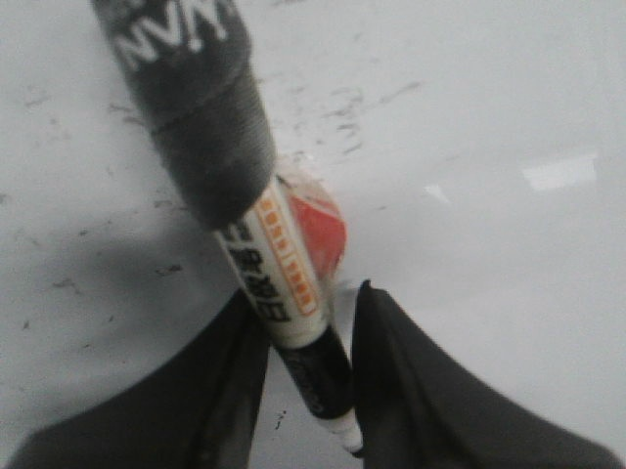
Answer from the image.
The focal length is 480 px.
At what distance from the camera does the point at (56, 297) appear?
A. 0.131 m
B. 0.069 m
A

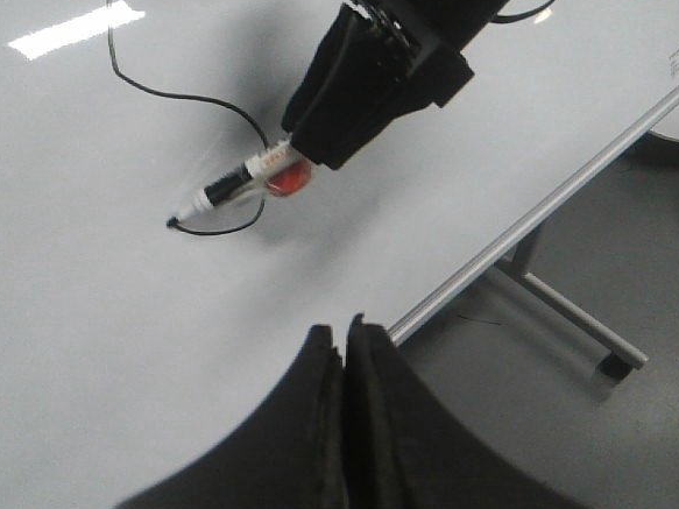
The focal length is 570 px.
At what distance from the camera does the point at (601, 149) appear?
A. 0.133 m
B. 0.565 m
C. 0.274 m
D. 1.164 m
B

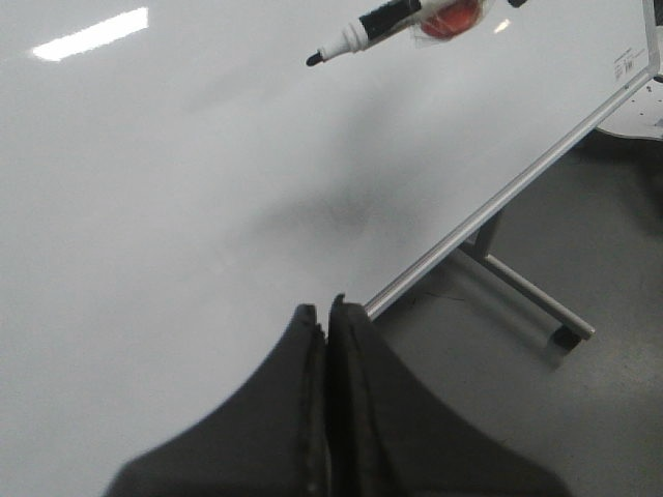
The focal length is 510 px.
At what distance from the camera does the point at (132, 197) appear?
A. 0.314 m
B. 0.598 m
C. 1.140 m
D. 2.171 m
A

